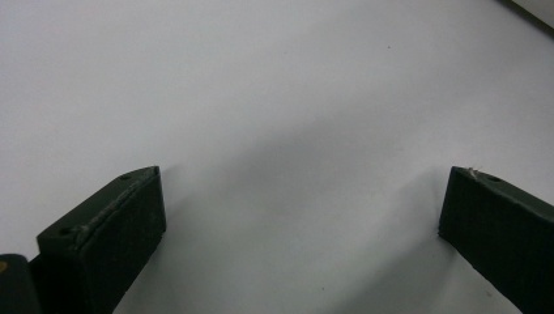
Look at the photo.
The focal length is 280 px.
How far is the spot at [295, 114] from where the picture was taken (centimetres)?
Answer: 11.8
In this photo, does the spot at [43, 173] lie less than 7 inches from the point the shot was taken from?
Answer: yes
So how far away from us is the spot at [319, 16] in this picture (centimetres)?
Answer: 14.1
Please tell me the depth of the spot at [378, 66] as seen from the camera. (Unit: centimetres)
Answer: 12.8
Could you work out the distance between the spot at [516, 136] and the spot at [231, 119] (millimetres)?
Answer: 115
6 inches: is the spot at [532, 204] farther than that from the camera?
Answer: no
